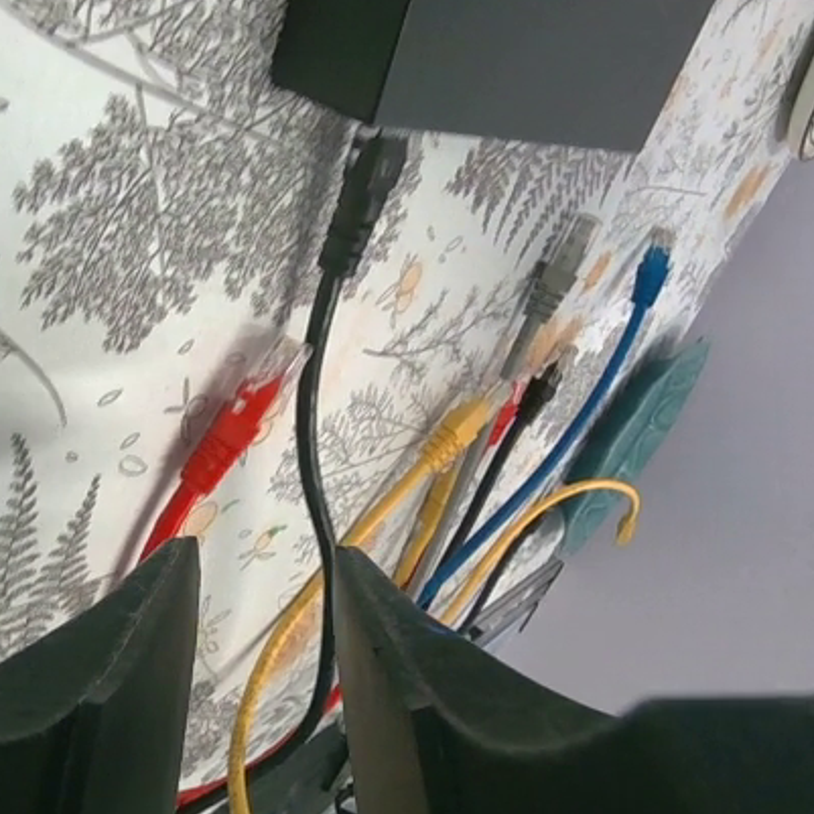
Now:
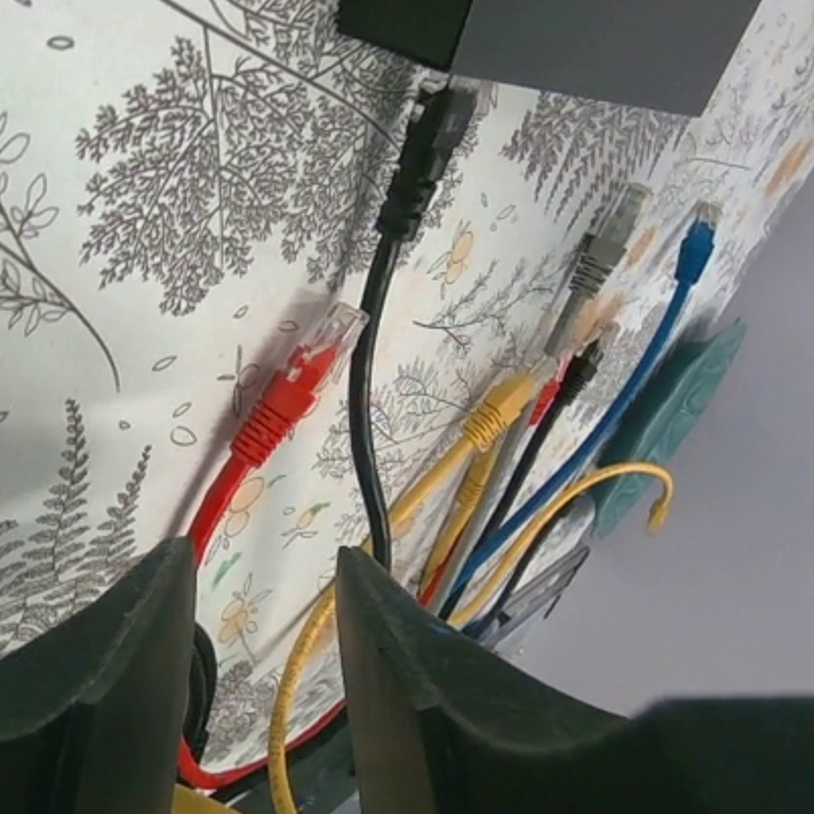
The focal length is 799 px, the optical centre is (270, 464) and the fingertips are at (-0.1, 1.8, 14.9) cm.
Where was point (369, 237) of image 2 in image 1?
[313, 273]
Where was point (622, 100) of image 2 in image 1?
[553, 142]
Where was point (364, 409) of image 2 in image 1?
[310, 437]
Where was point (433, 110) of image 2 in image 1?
[367, 156]
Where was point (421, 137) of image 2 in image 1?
[357, 180]
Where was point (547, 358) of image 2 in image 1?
[502, 382]
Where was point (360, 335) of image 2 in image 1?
[304, 367]
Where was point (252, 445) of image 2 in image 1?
[200, 474]
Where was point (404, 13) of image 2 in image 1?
[333, 69]
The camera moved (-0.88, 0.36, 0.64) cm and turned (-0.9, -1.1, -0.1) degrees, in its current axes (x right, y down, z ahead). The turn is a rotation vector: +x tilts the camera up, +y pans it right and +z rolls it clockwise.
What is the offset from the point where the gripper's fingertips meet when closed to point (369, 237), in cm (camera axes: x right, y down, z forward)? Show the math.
Match in image 1: (313, 273)
Lens distortion: small
With the camera's turn undone = (313, 273) rotated by (0.9, 1.1, 0.1) degrees = (329, 260)
Parallax in x = 329 - 369 = -40 px
Pixels from centre = 329 - 270 = 59 px
Depth = (focal length × move right - pixels from centre × move ahead) / parallax = (799 × (-0.88) - 59 × 0.64) / (-40) = (-703.12 - 37.76) / (-40) = -740.88 / (-40) = 18.5 cm
Right of the camera = (x - centre x) × depth / focal length = (369 - 270) × 18.5 / 799 = 2.3 cm
Down from the camera = (y - centre y) × depth / focal length = (237 - 464) × 18.5 / 799 = -5.3 cm
Offset = (right, down, depth) - fingertips = (2.3, -5.3, 18.5) - (-0.1, 1.8, 14.9) = (2.4, -7.1, 3.6) cm
Would the fingertips close on that exact spot? no
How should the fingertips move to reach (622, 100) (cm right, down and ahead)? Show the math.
Match in image 1: (553, 142)
Lens distortion: small
With the camera's turn undone = (553, 142) rotated by (0.9, 1.1, 0.1) degrees = (573, 125)
Parallax in x = 573 - 622 = -49 px
Pixels from centre = 573 - 270 = 303 px
Depth = (focal length × move right - pixels from centre × move ahead) / parallax = (799 × (-0.88) - 303 × 0.64) / (-49) = (-703.12 - 193.92) / (-49) = -897.04 / (-49) = 18.3 cm
Right of the camera ≈ 8.2 cm
Down from the camera ≈ -8.4 cm
Offset = (right, down, depth) - fingertips = (8.2, -8.4, 18.3) - (-0.1, 1.8, 14.9) = (8.3, -10.2, 3.4) cm
Would the fingertips close on that exact spot? no
